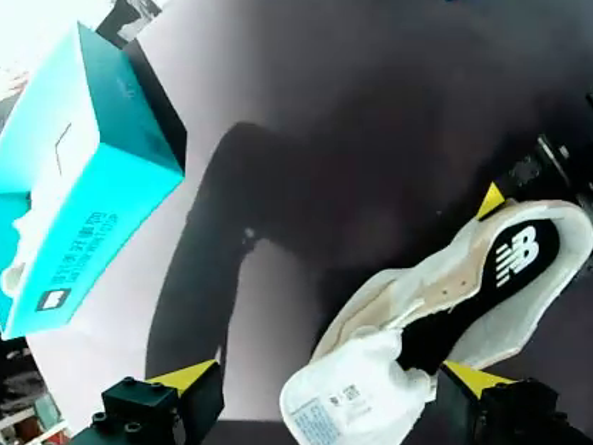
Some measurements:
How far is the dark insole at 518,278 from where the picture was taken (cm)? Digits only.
21.1
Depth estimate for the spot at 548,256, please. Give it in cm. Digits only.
19.8
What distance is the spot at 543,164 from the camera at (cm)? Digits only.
19.2
